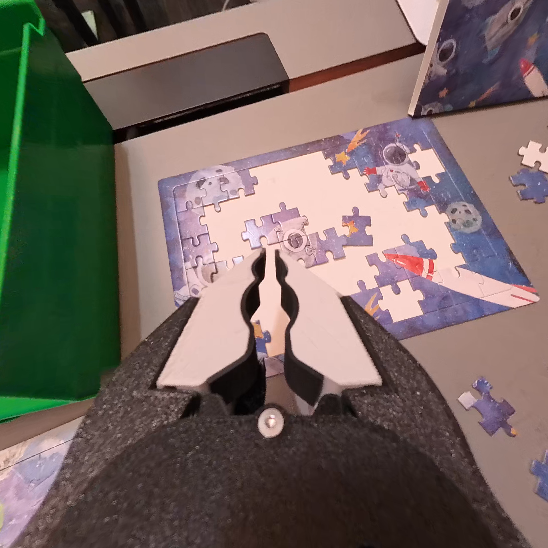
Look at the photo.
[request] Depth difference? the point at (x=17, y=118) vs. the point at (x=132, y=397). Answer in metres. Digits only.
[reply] 0.079
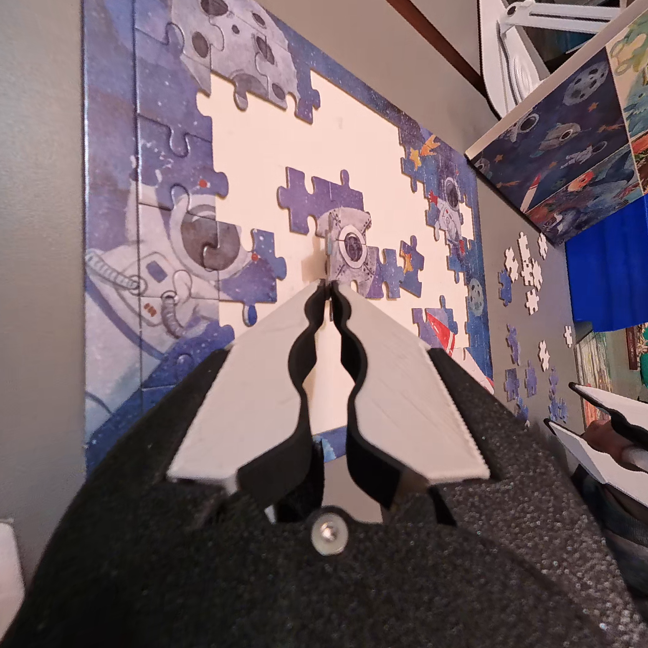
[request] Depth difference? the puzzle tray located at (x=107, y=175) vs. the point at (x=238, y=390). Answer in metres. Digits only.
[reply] 0.027
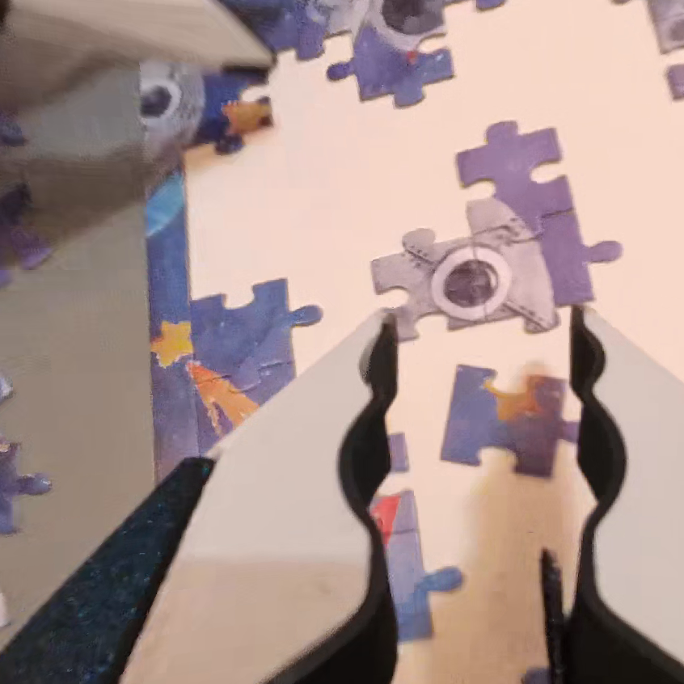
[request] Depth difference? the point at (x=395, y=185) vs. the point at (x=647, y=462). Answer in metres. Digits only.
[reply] 0.124
